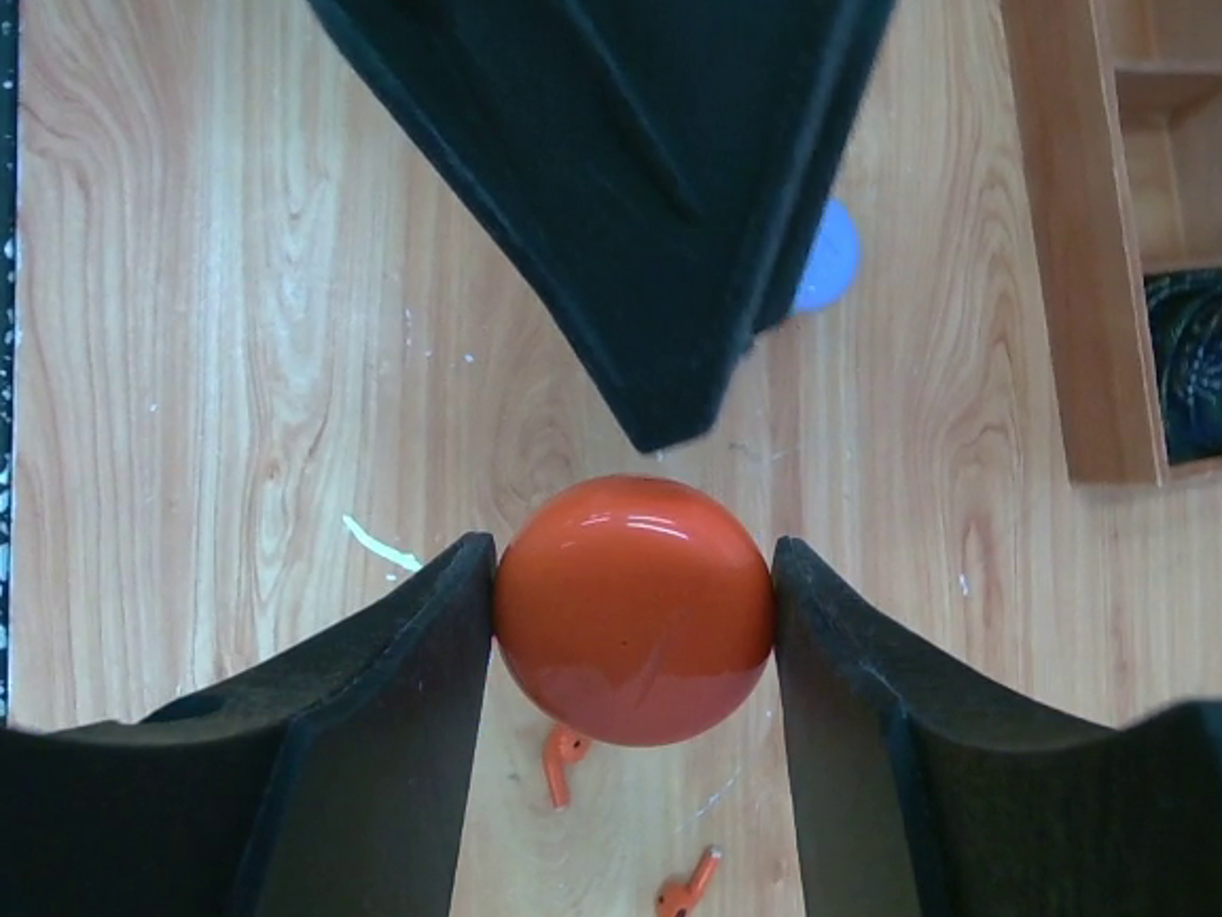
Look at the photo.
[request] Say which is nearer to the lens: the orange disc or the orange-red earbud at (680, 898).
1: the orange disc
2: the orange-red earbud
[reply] 1
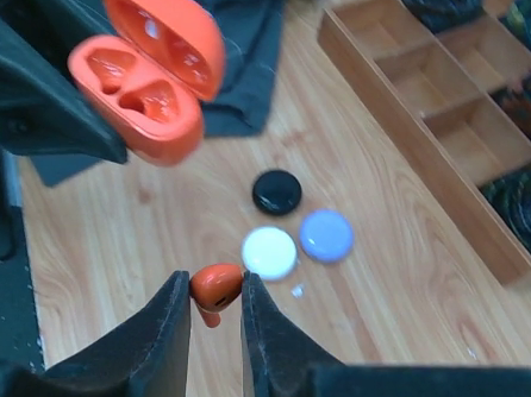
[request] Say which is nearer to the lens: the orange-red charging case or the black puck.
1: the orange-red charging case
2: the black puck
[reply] 1
